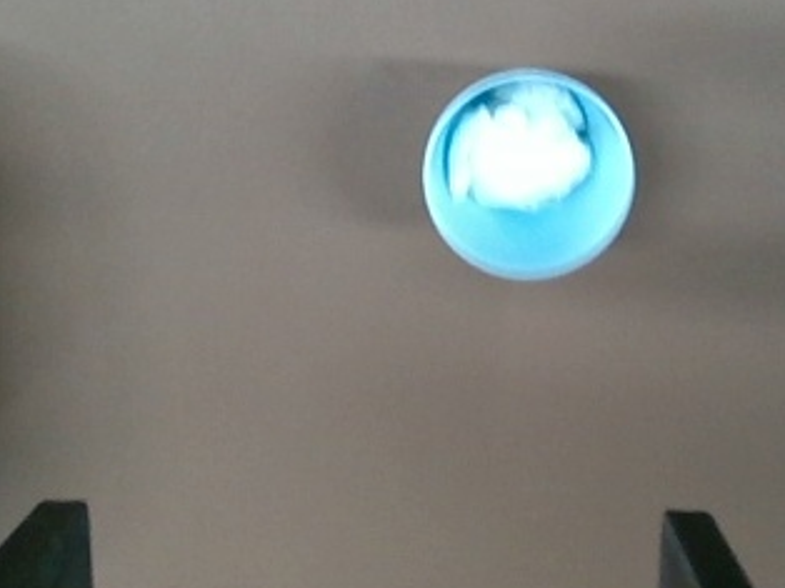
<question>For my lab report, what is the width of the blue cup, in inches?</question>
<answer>3.3 in</answer>
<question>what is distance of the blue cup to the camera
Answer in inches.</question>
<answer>15.5 in</answer>
